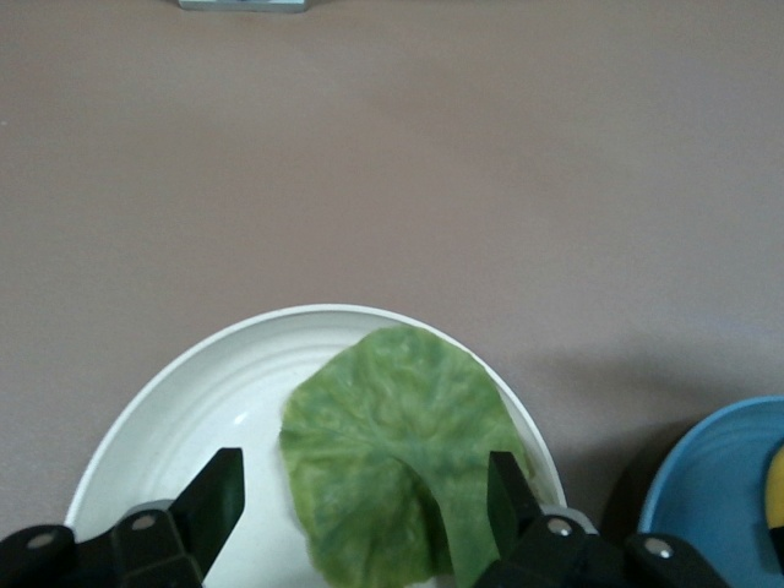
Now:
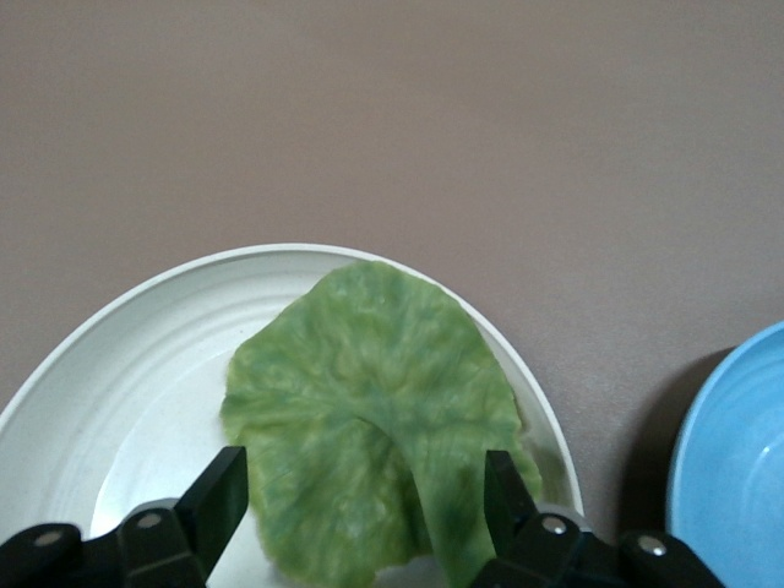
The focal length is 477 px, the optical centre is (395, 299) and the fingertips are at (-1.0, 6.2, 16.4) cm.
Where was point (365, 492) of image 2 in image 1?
[398, 521]
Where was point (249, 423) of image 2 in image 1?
[304, 457]
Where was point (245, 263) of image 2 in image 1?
[305, 318]
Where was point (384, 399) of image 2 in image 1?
[417, 445]
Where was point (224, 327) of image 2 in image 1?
[281, 368]
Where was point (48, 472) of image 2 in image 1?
[132, 487]
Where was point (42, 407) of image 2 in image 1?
[131, 433]
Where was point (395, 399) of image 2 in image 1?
[426, 445]
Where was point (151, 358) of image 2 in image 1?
[219, 393]
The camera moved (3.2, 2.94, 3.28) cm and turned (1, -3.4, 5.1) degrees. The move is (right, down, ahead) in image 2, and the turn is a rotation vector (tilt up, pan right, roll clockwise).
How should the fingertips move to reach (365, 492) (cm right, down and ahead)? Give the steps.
In image 1: (398, 521)
Lens distortion: small
Without the rotation = (398, 521) rotated by (-1, 3.4, -5.1) degrees = (447, 530)
Disparity in x = 447 - 365 = 82 px
Pixels from centre = 447 - 395 = 52 px
Depth = (focal length * move right - pixels from centre * move ahead) / disparity = (477 * 3.2 - 52 * 3.28) / 82 = (1526.4 - 170.56) / 82 = 1355.84 / 82 = 16.5 cm
Right of the camera = (x - centre x) * depth / focal length = (365 - 395) * 16.5 / 477 = -1.0 cm
Down from the camera = (y - centre y) * depth / focal length = (492 - 299) * 16.5 / 477 = 6.7 cm
Offset = (right, down, depth) - fingertips = (-1.0, 6.7, 16.5) - (-1.0, 6.2, 16.4) = (0.0, 0.5, 0.1) cm
Between the fingers? yes
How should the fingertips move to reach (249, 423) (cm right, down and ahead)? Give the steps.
In image 1: (304, 457)
Lens distortion: small
Without the rotation = (304, 457) rotated by (-1, 3.4, -5.1) degrees = (347, 471)
Disparity in x = 347 - 249 = 98 px
Pixels from centre = 347 - 395 = -48 px
Depth = (focal length * move right - pixels from centre * move ahead) / disparity = (477 * 3.2 - (-48) * 3.28) / 98 = (1526.4 - (-157.44)) / 98 = 1683.84 / 98 = 17.2 cm
Right of the camera = (x - centre x) * depth / focal length = (249 - 395) * 17.2 / 477 = -5.3 cm
Down from the camera = (y - centre y) * depth / focal length = (423 - 299) * 17.2 / 477 = 4.5 cm
Offset = (right, down, depth) - fingertips = (-5.3, 4.5, 17.2) - (-1.0, 6.2, 16.4) = (-4.3, -1.7, 0.8) cm
Between the fingers? maybe
